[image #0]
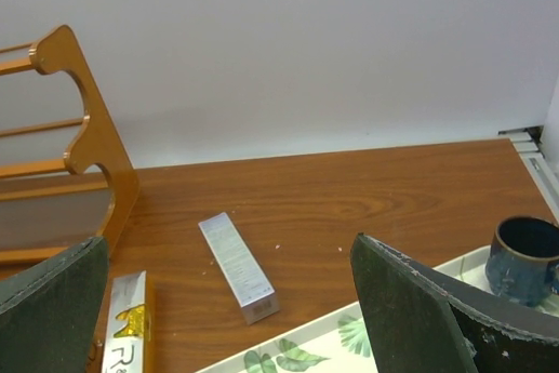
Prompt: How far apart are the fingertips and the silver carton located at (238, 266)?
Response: 39.1 cm

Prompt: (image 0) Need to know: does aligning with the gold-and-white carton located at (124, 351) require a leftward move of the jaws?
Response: yes

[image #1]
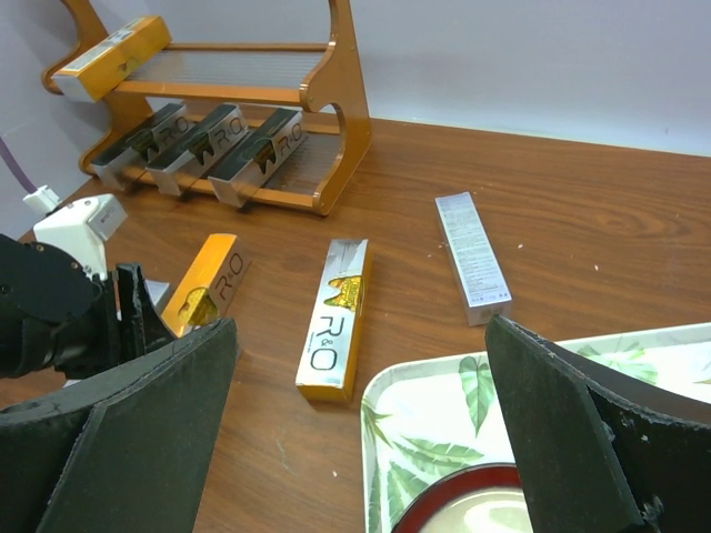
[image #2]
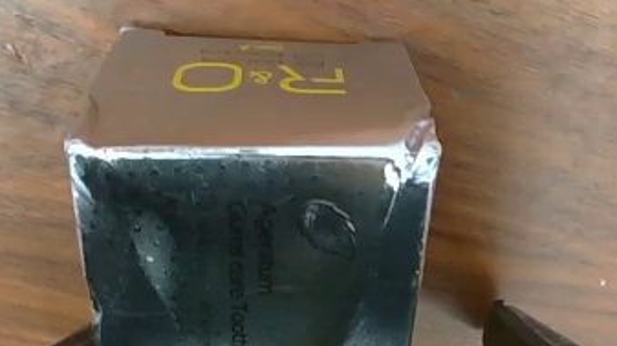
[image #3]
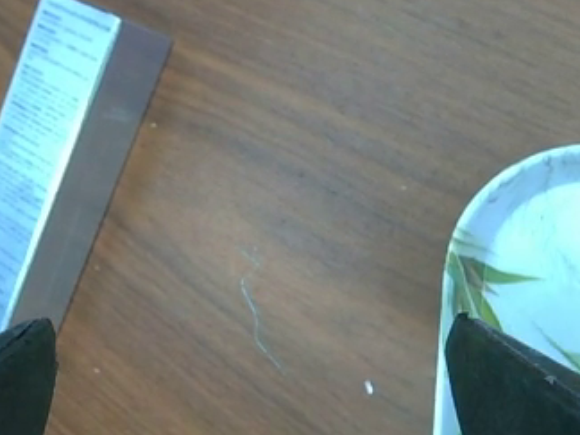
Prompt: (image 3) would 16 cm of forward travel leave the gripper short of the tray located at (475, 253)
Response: no

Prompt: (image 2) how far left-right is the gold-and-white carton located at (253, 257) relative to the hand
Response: left 0.7 cm

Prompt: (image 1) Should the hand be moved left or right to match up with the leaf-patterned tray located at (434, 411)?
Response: right

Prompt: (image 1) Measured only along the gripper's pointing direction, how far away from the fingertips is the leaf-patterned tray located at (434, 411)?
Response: 8.1 cm

